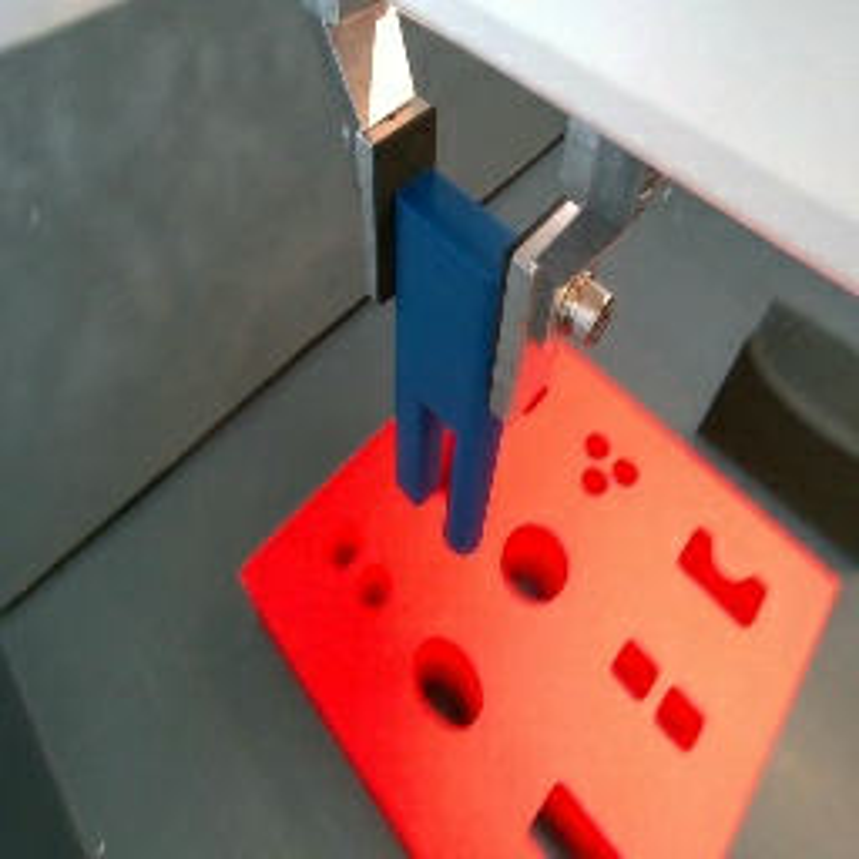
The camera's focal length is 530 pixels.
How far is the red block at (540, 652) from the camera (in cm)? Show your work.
Physical span: about 23.2 cm
Opposite edges: (384, 809), (716, 477)
Span in the image = sqrt((716 - 384)^2 + (809 - 477)^2) = 470 px
Distance from the camera = focal length * physical span / span in the image = 530 * 23.2 / 470 = 26.2 cm
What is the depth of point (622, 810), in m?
0.230
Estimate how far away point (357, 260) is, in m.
0.435
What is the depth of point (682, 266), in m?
0.476
